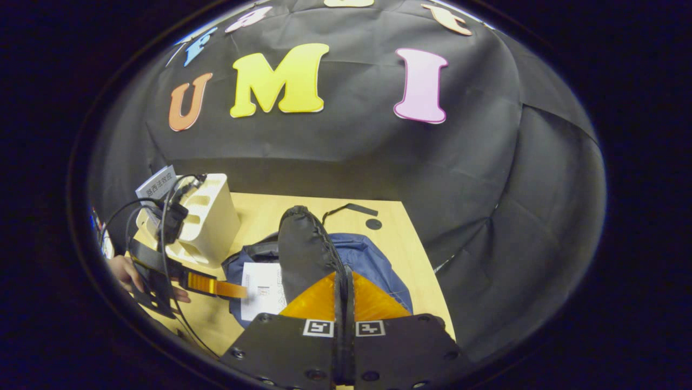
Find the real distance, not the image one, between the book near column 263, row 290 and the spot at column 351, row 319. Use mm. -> 335
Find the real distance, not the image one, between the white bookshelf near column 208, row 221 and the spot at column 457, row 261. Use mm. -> 1063
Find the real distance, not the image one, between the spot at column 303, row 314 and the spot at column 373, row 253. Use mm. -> 359
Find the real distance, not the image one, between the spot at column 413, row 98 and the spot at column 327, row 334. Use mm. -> 598
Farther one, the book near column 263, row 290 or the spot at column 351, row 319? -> book near column 263, row 290
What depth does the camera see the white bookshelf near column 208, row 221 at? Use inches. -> 13.7
